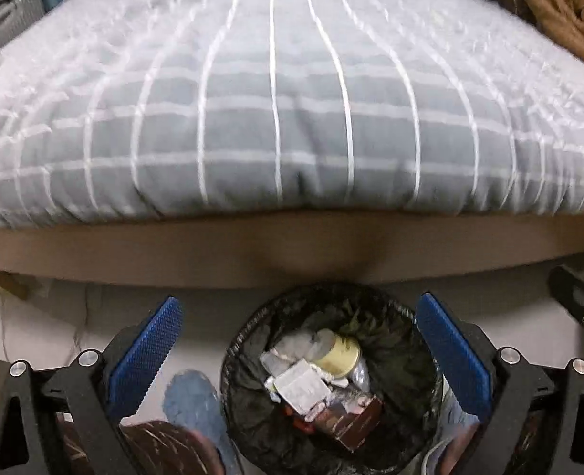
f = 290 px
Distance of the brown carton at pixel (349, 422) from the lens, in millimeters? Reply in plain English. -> The brown carton at pixel (349, 422) sits 363 mm from the camera.
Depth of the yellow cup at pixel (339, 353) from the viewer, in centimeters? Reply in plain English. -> Relative to the camera, the yellow cup at pixel (339, 353) sits at a depth of 48.2 cm.
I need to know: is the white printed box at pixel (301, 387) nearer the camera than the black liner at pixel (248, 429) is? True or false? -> False
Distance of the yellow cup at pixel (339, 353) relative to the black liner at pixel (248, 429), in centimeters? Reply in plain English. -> distance from the black liner at pixel (248, 429) to the yellow cup at pixel (339, 353) is roughly 21.9 cm
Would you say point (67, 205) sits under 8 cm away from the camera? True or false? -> False
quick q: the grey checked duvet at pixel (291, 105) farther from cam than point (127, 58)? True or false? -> False
